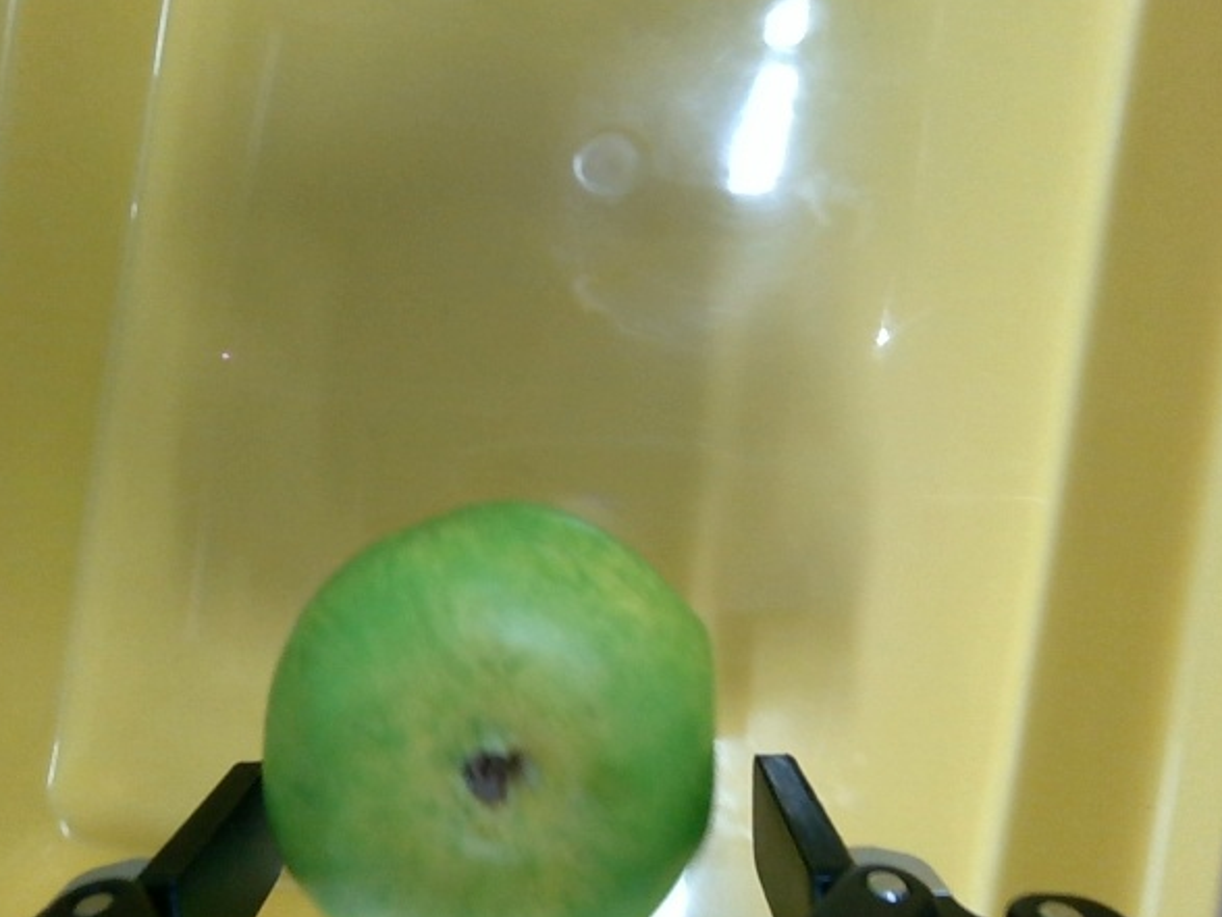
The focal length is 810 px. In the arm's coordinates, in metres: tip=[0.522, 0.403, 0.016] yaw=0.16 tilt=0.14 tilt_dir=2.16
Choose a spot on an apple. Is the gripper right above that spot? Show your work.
Apple: at (518, 843)
Where the gripper would land: (517, 772)
Gap right in the image ≈ 0.006 m
Gap up in the image ≈ 0.008 m (as if seen from straight overhead; perspective puts the point's pixel below the landing spot)
Image right, in the arm's axes = (cos(yaw), sin(yaw)) = (cos(0.16), sin(0.16)) = (0.987, 0.159)
Image up, in the arm's axes = (-sin(yaw), cos(yaw)) = (-0.159, 0.987)
Move = gap right × image right + gap up × image up = 0.006 × (0.987, 0.159) + 0.008 × (-0.159, 0.987) = (0.005, 0.009) m
Target = tip + move = (0.522, 0.403) + (0.005, 0.009) = (0.527, 0.412) m
Distance to move = √(0.005² + 0.009²) = 0.010 m
Lined up (within 0.02 m)? 0.010 < 0.02, so yes
